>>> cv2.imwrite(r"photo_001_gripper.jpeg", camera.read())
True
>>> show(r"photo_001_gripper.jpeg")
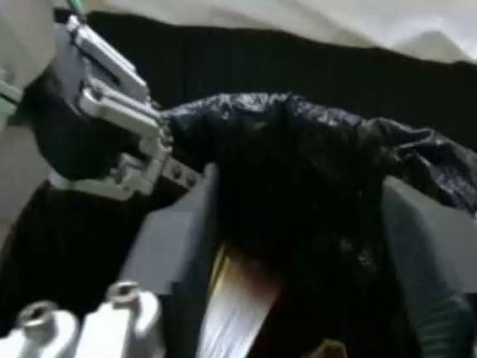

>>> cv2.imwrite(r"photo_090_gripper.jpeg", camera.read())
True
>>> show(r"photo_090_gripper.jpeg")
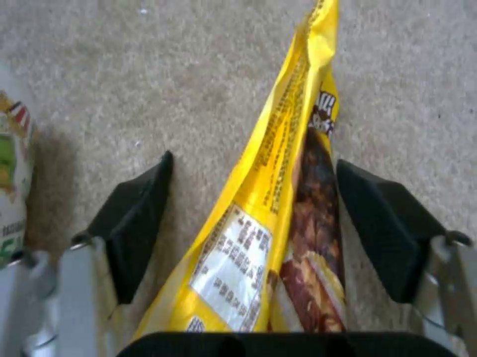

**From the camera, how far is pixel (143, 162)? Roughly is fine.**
13 cm

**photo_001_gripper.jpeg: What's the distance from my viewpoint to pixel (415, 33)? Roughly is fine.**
60 cm

